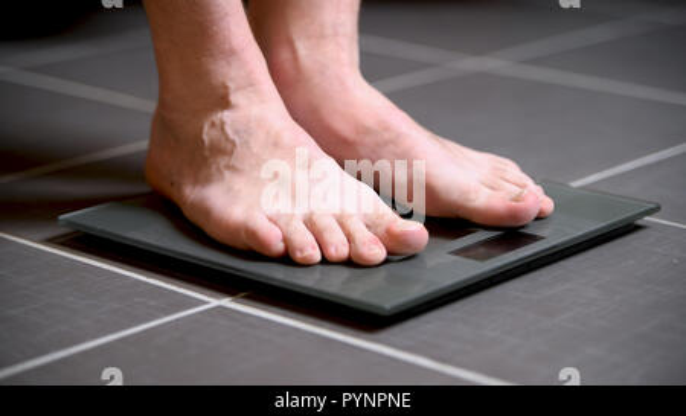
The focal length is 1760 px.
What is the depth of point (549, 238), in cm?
117.8
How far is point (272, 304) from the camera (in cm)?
111.4
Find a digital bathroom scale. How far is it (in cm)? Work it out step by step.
Location: (380, 282)
Opposite edges: (64, 223), (654, 209)
Apparent size = sqrt((654 - 64)**2 + (223 - 209)**2) = 590 px
Actual size ~ 39.0 cm
Depth = focal length * actual size / apparent size = 1760 * 39.0 / 590 = 116.3 cm
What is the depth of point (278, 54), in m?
1.311
